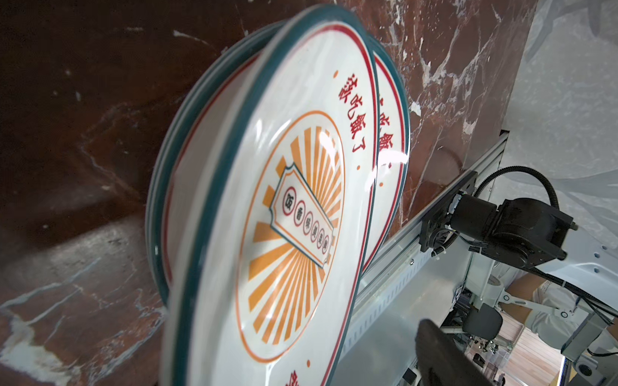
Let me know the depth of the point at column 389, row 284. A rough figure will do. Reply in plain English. Roughly 14in from the viewpoint.
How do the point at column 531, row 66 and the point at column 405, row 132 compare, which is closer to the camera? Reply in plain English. Pretty sure it's the point at column 405, row 132.
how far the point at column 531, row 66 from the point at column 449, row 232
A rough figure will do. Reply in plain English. Approximately 16in.
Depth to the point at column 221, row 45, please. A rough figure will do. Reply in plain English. It's 5in away.
